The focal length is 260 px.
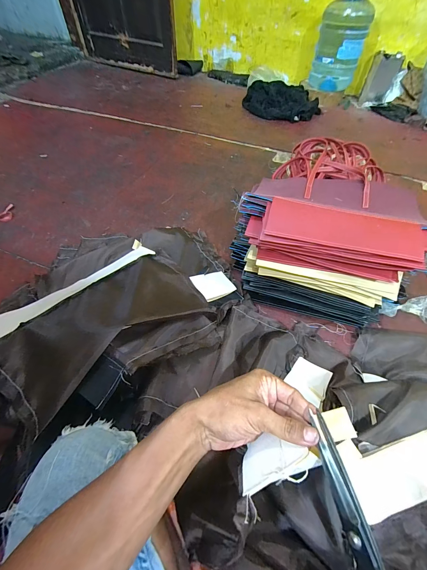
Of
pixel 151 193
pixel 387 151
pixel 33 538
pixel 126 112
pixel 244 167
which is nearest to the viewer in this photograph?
pixel 33 538

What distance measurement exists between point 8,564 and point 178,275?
0.519 metres

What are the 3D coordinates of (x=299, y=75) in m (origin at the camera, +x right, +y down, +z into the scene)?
(0.689, -1.676, 2.103)

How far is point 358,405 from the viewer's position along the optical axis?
1.513 ft

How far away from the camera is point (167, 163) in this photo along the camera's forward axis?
1.232 meters

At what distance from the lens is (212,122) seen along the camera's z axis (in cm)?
157.8

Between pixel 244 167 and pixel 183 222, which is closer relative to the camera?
pixel 183 222

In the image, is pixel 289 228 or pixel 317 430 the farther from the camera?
pixel 289 228

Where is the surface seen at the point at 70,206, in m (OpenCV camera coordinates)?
(-0.530, -0.293, 0.978)

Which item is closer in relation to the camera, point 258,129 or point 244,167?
point 244,167

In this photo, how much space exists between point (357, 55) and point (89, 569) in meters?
2.536

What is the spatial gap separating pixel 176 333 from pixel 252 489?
322 millimetres

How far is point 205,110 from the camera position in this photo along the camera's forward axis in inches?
67.15

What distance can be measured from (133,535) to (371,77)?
2681mm

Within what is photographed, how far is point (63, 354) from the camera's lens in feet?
1.440

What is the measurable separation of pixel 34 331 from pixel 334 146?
3.283ft

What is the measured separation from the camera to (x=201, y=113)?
1674 millimetres

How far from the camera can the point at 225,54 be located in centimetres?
223.1

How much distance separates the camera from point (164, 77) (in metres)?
2.167

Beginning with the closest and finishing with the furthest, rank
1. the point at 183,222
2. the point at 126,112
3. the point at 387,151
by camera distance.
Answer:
the point at 183,222 < the point at 387,151 < the point at 126,112

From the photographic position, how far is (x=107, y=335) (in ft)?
1.445

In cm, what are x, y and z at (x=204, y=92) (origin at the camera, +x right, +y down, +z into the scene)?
(-6.4, -140.0, 192.1)

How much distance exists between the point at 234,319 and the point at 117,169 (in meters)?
0.938
